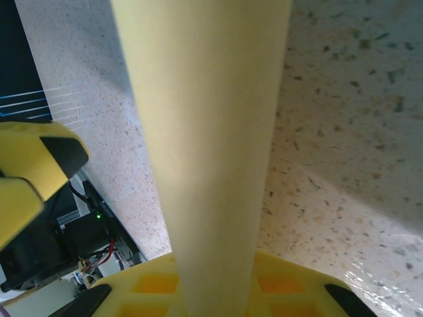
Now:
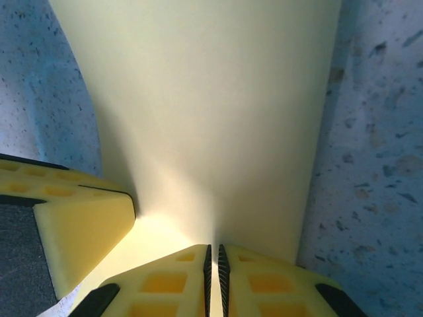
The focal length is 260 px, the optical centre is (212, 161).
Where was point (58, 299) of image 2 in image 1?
moved
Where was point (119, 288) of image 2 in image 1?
on the gripper
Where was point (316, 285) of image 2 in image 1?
on the gripper
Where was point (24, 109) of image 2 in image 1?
hidden
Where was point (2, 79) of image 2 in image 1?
hidden
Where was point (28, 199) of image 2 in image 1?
moved
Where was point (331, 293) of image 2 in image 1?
on the gripper
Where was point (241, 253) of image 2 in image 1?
on the gripper
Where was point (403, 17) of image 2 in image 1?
out of view
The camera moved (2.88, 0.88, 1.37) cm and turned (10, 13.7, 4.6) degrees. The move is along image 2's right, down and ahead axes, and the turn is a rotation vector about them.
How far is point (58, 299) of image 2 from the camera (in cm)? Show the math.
In image 1: it moved, so can't triangulate
Depth by eye ≈ 8.6 cm
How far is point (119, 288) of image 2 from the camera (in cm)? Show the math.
In image 1: it moves with the camera, so can't triangulate
Depth by eye ≈ 6.1 cm
